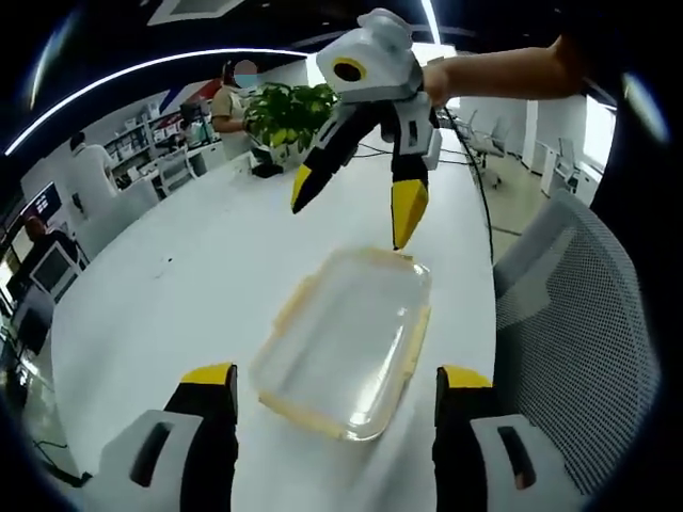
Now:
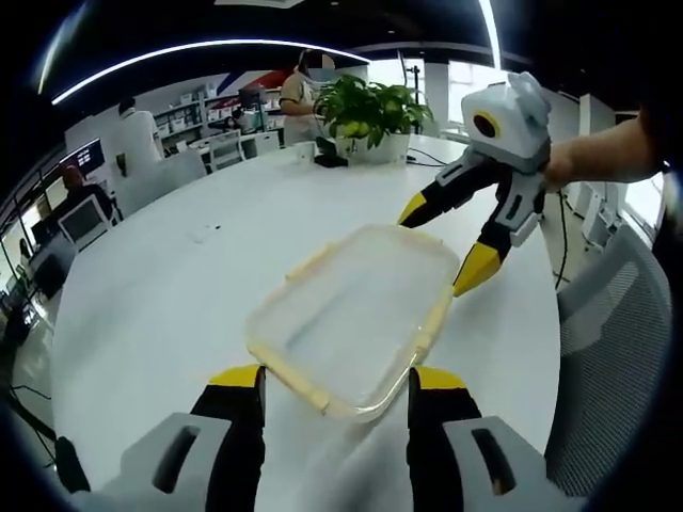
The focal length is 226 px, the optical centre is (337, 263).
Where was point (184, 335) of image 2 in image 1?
[161, 357]
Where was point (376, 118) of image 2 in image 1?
[303, 122]
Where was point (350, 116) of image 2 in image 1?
[279, 124]
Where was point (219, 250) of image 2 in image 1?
[176, 279]
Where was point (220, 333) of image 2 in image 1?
[187, 350]
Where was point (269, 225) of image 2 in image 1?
[214, 248]
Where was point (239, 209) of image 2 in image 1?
[188, 236]
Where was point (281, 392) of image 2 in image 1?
hidden
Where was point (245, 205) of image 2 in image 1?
[194, 231]
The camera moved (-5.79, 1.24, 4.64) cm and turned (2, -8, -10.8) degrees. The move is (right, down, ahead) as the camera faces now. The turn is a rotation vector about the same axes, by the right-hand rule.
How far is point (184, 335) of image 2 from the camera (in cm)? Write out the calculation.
Same point in image 1: (161, 357)
Lens distortion: too large to triangulate
Estimated depth ≈ 20.7 cm
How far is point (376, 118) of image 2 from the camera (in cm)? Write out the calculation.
Same point in image 1: (303, 122)
Lens distortion: too large to triangulate
Estimated depth ≈ 60.0 cm
